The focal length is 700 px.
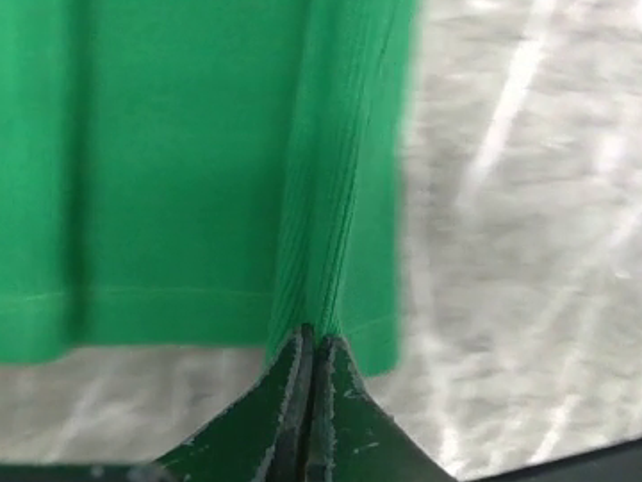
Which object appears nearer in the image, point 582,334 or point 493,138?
point 493,138

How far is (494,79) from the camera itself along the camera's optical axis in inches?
9.04

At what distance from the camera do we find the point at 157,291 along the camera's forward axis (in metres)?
0.196

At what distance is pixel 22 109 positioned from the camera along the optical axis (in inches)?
6.83

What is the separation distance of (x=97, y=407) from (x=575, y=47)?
194 millimetres

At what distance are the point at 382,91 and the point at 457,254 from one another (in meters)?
0.062

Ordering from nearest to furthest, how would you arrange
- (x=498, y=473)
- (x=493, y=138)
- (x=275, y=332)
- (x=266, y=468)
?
(x=266, y=468) → (x=275, y=332) → (x=493, y=138) → (x=498, y=473)

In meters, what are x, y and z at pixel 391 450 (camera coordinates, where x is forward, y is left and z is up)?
(0.084, -0.009, -0.026)

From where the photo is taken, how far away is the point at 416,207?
22.6 centimetres

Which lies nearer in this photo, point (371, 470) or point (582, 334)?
point (371, 470)

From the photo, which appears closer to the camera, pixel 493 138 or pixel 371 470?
pixel 371 470

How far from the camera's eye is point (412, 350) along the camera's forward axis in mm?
236

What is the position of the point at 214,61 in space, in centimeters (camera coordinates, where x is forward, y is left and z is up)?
(19.2, 2.8, 4.8)

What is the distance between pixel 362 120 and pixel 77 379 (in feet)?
0.356

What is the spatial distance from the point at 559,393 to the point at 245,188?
6.03 inches

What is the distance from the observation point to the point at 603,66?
0.247 meters

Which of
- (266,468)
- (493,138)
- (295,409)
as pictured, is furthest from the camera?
(493,138)

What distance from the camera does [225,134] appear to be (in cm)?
19.6

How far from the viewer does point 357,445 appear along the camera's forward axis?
8.6 cm

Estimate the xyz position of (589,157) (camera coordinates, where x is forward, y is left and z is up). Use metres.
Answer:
(0.253, -0.098, 0.030)

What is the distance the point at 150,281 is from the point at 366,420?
0.375ft

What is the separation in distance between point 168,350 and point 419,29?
0.402 feet

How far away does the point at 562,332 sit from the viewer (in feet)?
0.863
